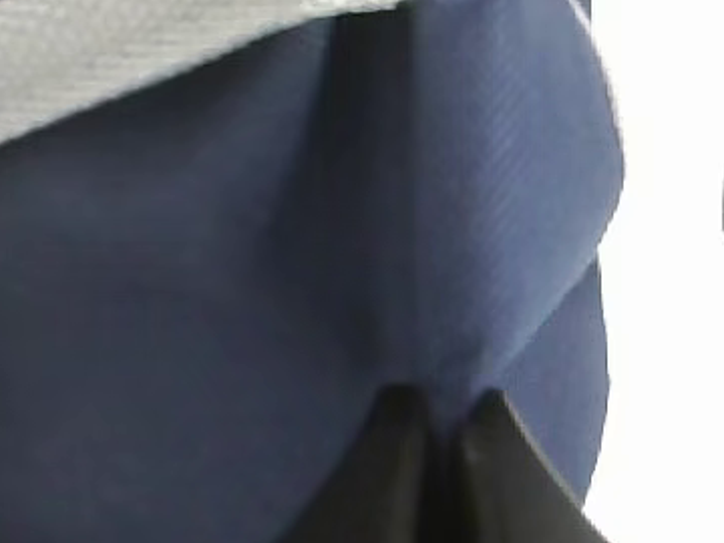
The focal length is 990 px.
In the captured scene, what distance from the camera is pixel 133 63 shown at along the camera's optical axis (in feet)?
0.359

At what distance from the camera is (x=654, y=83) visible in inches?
20.69

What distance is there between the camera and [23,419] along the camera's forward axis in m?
0.129

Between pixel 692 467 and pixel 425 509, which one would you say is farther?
pixel 692 467

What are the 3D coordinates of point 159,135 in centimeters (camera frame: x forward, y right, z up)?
(12.1, -2.4, 1.6)

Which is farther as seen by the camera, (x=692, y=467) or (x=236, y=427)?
(x=692, y=467)

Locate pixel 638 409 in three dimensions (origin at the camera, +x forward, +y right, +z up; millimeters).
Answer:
(522, 147, -74)

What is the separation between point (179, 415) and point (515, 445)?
48 mm

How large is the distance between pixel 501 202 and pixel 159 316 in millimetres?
45

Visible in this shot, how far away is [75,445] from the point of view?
0.424 ft

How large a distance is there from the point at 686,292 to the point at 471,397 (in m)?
0.468

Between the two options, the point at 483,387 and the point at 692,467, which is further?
the point at 692,467

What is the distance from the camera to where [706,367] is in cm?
56.2

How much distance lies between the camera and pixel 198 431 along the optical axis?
0.129 m

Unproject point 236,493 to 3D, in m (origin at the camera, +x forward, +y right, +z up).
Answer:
(0.131, -0.016, -0.029)

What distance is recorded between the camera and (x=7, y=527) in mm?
133

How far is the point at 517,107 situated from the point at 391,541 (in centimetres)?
5.3

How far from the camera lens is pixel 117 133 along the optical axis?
0.396 ft

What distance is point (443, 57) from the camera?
10.6 centimetres

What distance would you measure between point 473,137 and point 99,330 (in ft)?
0.173

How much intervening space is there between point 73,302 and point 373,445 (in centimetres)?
4.6
